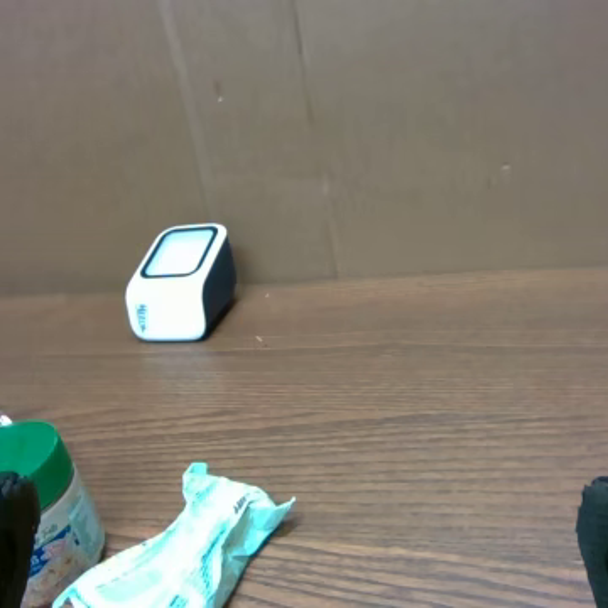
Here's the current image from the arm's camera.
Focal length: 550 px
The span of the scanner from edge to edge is 0.112 metres.
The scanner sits 0.554 metres from the camera.
